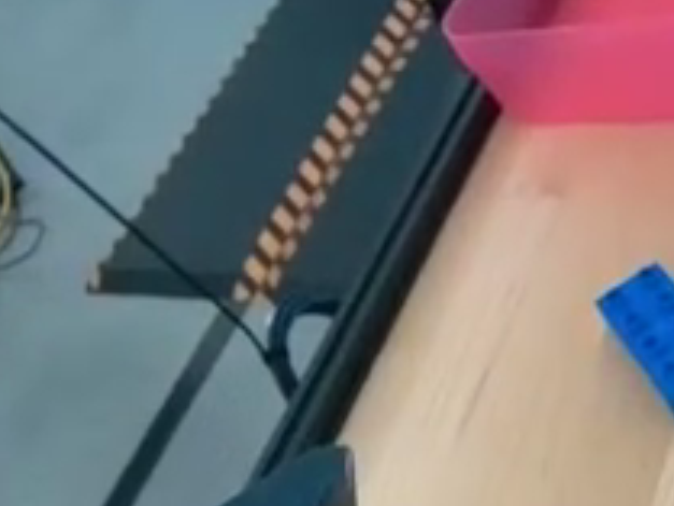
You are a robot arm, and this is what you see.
depth to the point at (27, 127):
3.1 m
the point at (43, 214) camera depth:
2.7 m
Distance (the point at (166, 162), the point at (43, 214)):
0.4 m
range to the point at (172, 472):
1.8 m
distance camera to the point at (327, 172):
2.2 m
camera depth of the point at (604, 327):
0.4 m
the point at (156, 124) z distance from camera:
2.7 m
the point at (166, 162) distance from lens:
2.5 m
